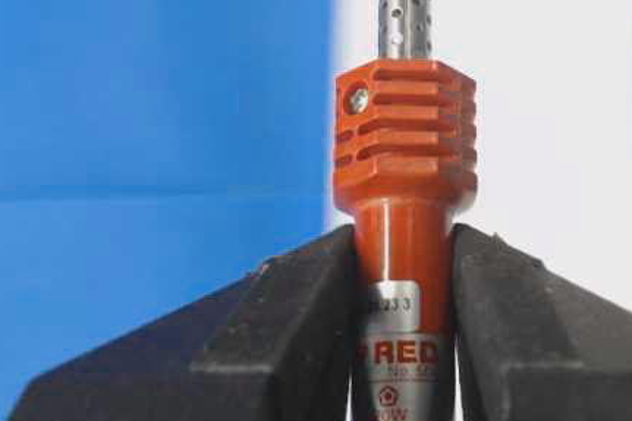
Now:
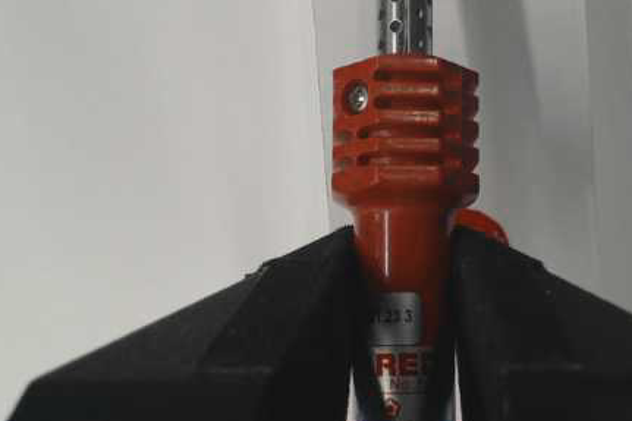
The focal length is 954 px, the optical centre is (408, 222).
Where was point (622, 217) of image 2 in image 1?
out of view
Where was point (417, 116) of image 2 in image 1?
moved
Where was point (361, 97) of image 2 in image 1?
moved
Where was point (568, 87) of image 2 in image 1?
out of view
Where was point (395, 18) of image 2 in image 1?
moved
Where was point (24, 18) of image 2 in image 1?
out of view
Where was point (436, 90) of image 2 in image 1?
moved
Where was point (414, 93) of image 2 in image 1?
moved
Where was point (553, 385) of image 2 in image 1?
on the gripper
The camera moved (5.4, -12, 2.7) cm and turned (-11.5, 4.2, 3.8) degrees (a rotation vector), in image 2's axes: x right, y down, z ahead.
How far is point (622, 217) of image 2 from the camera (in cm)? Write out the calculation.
Same point in image 1: out of view, so can't triangulate
Estimated depth ≈ 20.7 cm
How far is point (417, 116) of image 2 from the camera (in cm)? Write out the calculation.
Same point in image 1: it moved, so can't triangulate
Estimated depth ≈ 14.6 cm
